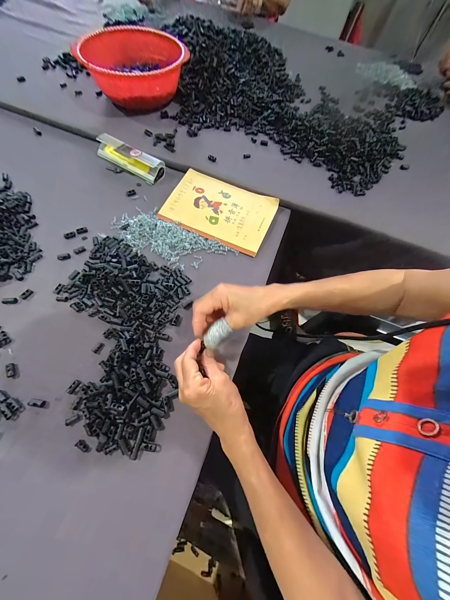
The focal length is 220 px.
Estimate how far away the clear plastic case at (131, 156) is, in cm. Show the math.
Opposite edges: (96, 139), (165, 173)
Real size ~ 16.3 cm
Size in the image = sqrt((165 - 96)**2 + (173 - 139)**2) = 77 px
Distance from the camera = focal length * real size / size in the image = 220 * 16.3 / 77 = 46.6 cm
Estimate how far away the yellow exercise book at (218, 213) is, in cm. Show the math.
Opposite edges: (173, 190), (268, 229)
Real size ~ 20.6 cm
Size in the image = sqrt((268 - 173)**2 + (229 - 190)**2) = 103 px
Distance from the camera = focal length * real size / size in the image = 220 * 20.6 / 103 = 44.0 cm
